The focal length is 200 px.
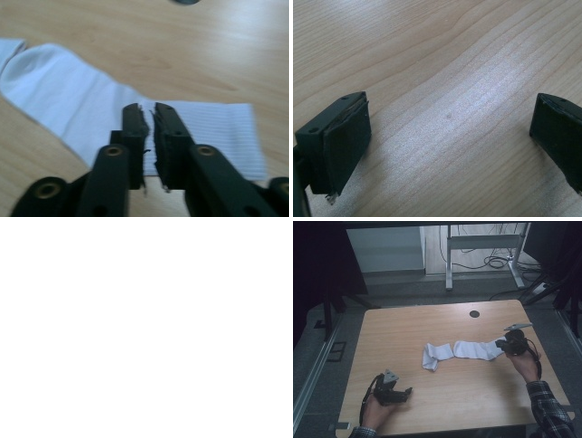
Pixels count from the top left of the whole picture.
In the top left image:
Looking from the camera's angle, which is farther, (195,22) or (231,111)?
(195,22)

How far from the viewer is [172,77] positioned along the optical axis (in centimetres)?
21.5

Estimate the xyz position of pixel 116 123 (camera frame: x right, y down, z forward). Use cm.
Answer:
(-2.7, 1.4, 18.9)

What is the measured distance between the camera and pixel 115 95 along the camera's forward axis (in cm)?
20.3

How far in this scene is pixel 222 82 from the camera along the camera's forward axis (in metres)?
0.215

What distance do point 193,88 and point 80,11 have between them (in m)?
0.186

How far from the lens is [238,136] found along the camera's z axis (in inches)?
7.41

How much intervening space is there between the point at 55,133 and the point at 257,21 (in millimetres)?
275

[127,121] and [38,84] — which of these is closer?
[127,121]

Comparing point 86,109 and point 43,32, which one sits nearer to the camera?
point 86,109

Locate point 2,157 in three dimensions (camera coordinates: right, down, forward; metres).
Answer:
(-0.130, 0.045, 0.170)

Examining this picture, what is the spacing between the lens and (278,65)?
0.227 meters

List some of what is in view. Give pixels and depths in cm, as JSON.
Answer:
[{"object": "cuff", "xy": [218, 131], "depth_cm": 18.9}]

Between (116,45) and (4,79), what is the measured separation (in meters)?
0.132

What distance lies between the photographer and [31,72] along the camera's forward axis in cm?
21.2

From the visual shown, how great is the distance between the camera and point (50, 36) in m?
0.239

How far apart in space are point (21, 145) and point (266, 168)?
22.0cm

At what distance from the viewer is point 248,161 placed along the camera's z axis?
0.178 metres
